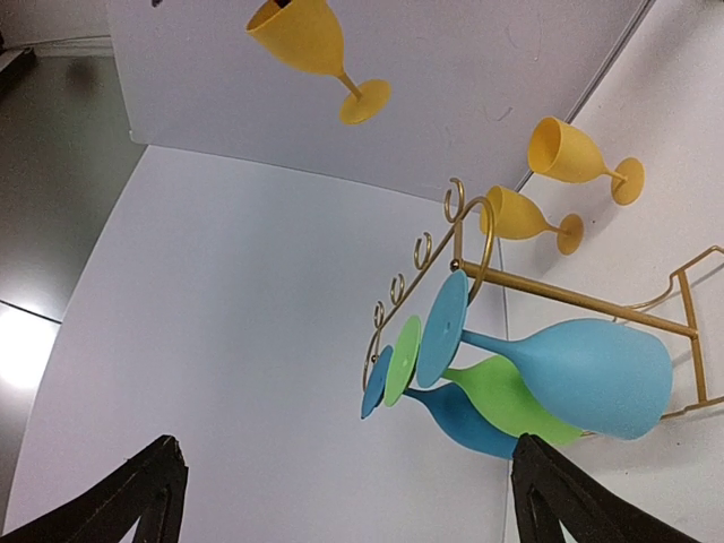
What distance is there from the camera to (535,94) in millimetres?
656

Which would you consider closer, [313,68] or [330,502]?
[313,68]

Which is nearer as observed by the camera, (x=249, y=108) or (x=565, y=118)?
(x=565, y=118)

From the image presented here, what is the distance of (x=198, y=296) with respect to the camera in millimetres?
713

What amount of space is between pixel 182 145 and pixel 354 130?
1.447 feet

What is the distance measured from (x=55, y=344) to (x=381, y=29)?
85.9cm

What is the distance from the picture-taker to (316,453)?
61.0cm

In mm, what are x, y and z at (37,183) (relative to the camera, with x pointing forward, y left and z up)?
(757, 816, 211)

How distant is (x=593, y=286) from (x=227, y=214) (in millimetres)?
734

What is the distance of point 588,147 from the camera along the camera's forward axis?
0.418 metres

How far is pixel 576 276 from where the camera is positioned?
1.870 feet

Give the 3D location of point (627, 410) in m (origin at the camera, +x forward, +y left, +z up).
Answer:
(0.193, -0.178, -0.093)

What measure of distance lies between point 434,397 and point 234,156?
2.537 feet

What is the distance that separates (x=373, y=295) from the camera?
789mm

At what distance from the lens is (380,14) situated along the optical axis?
1.890ft

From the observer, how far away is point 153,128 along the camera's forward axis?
2.750ft

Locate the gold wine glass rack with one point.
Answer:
[566,296]

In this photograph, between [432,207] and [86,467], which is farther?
[432,207]
